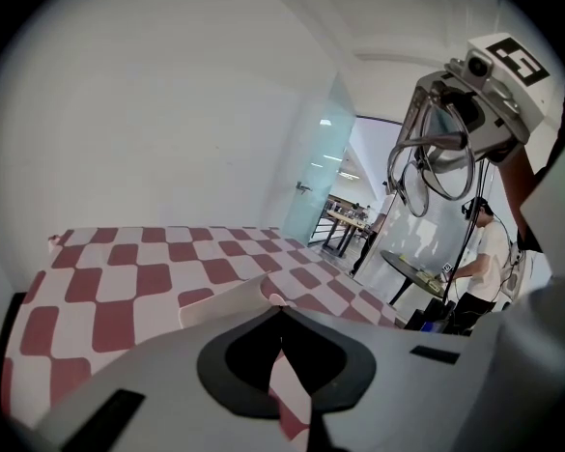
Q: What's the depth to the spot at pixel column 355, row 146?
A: 2.55 metres.
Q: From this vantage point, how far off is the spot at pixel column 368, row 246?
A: 1.81 metres.
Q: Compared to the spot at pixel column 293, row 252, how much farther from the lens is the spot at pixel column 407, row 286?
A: 0.57 metres.
